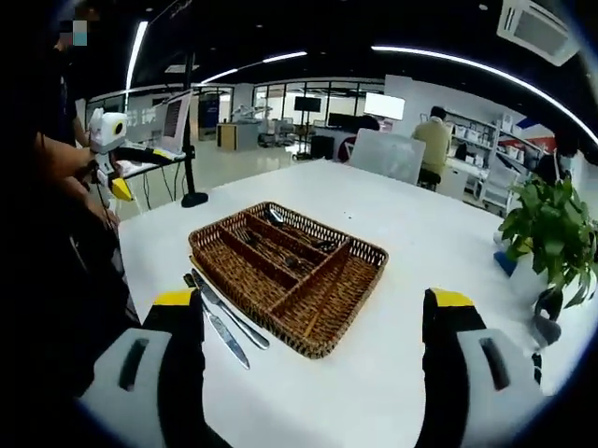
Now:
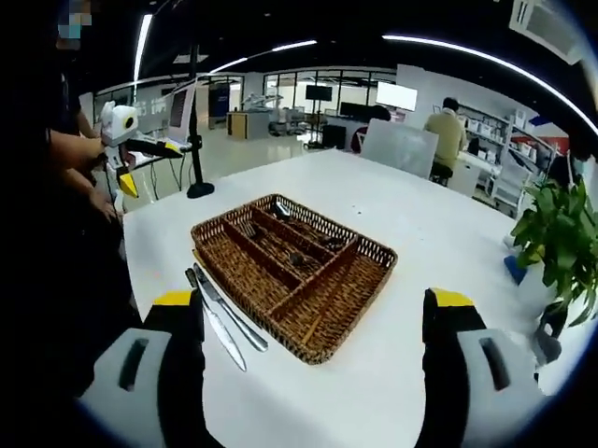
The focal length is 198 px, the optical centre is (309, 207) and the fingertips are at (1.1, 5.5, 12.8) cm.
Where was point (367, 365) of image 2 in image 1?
[367, 357]
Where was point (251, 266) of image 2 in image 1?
[248, 270]
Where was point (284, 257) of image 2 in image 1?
[280, 260]
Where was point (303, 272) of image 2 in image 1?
[298, 273]
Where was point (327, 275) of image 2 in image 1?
[322, 275]
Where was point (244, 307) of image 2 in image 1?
[243, 308]
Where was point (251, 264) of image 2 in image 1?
[248, 268]
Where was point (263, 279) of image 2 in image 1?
[260, 281]
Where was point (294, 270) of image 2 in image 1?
[290, 271]
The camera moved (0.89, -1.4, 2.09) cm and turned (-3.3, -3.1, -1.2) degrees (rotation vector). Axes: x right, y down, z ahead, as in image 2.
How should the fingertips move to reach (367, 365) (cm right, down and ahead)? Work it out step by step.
Same point in image 1: (367, 357)
Lens distortion: too large to triangulate
Depth ~ 20.6 cm
Right of the camera ~ 8.3 cm
Down from the camera ~ 22.6 cm
From the fingertips = (right, down, depth) - fingertips = (8.3, 22.6, 20.6) - (1.1, 5.5, 12.8) = (7.2, 17.1, 7.8) cm
Would closing now pinch that exact spot? no
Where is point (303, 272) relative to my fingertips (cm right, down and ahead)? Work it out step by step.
Same point in image 1: (298, 273)
Lens distortion: too large to triangulate
Depth ~ 35.7 cm
Right of the camera ~ -1.2 cm
Down from the camera ~ 12.1 cm
From the fingertips = (right, down, depth) - fingertips = (-1.2, 12.1, 35.7) - (1.1, 5.5, 12.8) = (-2.3, 6.6, 22.9) cm
Would closing now pinch that exact spot? no
